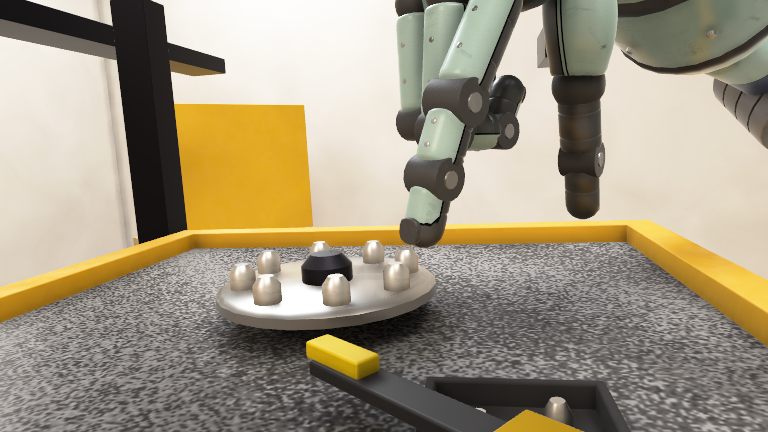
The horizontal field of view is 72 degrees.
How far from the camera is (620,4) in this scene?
1.071 feet

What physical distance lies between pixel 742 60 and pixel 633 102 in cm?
204.3

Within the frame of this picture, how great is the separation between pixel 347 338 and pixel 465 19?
1.024ft

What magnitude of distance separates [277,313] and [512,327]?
19.2cm

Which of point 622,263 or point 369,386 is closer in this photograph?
point 369,386

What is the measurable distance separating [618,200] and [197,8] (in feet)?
7.076

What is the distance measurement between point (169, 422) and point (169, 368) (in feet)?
0.280

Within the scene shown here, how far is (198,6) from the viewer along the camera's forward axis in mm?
2541

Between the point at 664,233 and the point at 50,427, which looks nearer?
the point at 50,427

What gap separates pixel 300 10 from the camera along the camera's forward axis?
2.451 m

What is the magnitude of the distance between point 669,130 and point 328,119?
1.501 metres

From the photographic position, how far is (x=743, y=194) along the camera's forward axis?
87.07 inches

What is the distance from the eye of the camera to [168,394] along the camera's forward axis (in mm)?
347

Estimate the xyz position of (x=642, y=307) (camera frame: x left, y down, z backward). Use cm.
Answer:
(-22.9, 8.1, -46.7)

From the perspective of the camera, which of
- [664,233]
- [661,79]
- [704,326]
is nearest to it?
[704,326]

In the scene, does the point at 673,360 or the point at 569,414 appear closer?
the point at 569,414

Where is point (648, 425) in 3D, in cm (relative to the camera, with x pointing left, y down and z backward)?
(-14.1, 11.2, -28.1)

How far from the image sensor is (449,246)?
0.778 m

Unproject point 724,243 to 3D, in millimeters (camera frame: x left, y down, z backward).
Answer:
(-1457, 118, -2253)

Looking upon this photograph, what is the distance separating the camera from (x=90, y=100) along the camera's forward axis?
257.6 centimetres

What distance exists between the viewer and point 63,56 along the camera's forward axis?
2.418 metres

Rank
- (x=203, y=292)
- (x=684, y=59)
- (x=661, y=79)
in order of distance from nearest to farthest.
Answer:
1. (x=684, y=59)
2. (x=203, y=292)
3. (x=661, y=79)

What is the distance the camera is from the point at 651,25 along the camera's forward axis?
1.078ft
